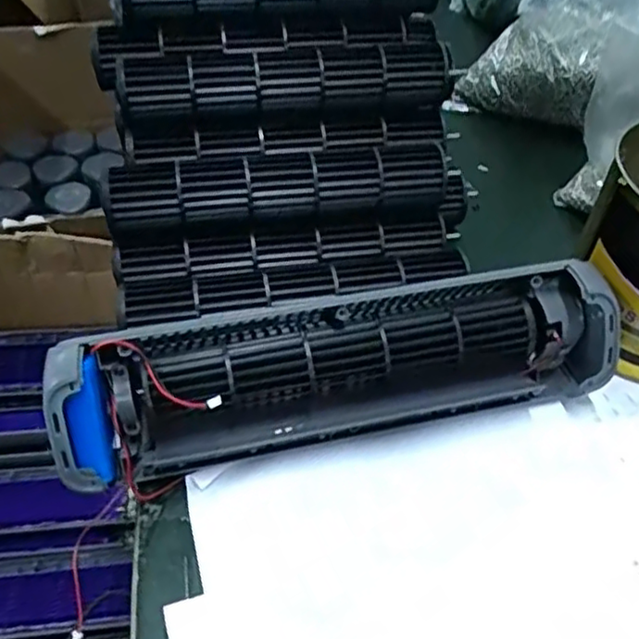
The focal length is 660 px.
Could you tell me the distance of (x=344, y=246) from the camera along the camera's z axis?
1.435 ft

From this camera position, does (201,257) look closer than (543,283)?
No

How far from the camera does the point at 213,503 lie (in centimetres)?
35.7

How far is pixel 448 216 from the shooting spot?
47.8cm

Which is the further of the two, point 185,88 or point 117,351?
point 185,88

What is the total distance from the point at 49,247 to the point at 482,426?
54.7cm

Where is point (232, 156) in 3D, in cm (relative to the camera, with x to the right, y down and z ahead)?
(-5.6, -10.6, 42.4)

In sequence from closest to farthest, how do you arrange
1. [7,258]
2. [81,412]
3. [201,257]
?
[81,412], [201,257], [7,258]

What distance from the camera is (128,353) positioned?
13.30 inches

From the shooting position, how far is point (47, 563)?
25.93 inches

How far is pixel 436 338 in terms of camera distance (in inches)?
14.74

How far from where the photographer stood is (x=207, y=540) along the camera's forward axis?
339 millimetres

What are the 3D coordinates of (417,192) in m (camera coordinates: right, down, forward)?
(0.066, -0.086, 0.442)

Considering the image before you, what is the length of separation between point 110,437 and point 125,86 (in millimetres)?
225

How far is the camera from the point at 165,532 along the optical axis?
0.349 metres

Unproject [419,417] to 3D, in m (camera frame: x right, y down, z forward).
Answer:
(0.058, 0.057, 0.382)

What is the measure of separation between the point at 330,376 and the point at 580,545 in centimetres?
16.0

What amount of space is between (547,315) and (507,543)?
0.426 ft

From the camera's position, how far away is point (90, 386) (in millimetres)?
332

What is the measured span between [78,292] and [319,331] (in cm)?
50.7

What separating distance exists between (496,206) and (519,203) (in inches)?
1.01

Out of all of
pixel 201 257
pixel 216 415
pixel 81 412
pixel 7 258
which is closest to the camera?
pixel 81 412
